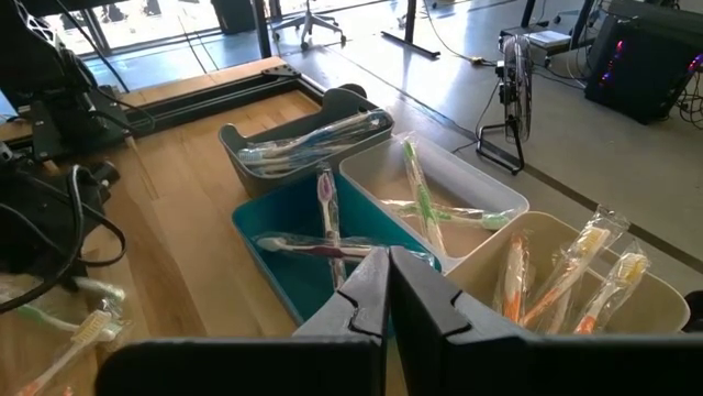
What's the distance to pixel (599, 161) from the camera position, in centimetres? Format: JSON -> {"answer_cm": 197.6}
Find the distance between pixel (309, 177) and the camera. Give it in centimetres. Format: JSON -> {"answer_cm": 39.3}
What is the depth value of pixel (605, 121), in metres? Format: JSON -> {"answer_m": 2.293}
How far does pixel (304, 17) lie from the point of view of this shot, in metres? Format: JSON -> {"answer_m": 3.393}
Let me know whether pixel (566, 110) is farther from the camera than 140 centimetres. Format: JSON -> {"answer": true}
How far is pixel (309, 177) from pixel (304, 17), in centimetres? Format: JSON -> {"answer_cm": 348.5}
